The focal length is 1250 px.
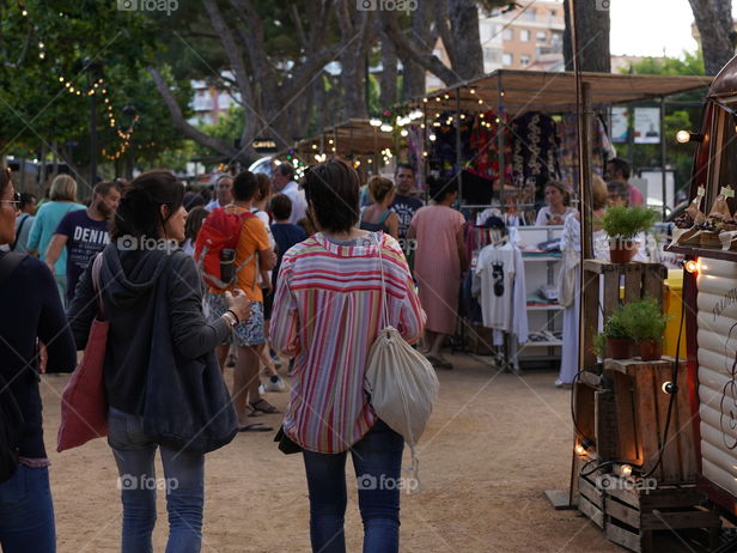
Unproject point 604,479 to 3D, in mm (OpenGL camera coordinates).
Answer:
(1194, -1024, -6319)

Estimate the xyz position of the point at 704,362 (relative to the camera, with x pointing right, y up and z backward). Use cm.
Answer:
(157, -40, -583)

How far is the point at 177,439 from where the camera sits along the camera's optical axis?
445 centimetres

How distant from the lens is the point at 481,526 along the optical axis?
658cm

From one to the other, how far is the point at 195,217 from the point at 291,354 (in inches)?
236

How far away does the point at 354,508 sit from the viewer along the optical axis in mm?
7003

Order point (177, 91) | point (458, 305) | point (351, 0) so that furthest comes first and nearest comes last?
1. point (177, 91)
2. point (351, 0)
3. point (458, 305)

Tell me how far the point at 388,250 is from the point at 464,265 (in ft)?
26.8

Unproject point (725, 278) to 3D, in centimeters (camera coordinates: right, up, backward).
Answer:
(157, -1, -550)

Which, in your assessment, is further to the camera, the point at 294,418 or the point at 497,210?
the point at 497,210

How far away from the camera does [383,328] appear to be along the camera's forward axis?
4623mm

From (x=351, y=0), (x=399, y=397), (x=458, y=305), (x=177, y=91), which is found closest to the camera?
(x=399, y=397)

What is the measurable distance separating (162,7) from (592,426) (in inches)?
1000

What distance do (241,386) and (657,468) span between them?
4074mm

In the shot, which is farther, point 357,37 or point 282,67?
point 282,67

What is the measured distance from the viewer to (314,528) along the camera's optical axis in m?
4.74

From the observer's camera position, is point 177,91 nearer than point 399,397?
No

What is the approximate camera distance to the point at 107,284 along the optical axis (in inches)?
178

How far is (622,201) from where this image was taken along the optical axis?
12138 millimetres

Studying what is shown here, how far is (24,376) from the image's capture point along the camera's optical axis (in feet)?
12.0

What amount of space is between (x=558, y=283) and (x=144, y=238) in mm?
8022

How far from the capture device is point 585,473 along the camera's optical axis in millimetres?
6741

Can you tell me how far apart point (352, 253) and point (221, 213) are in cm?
422
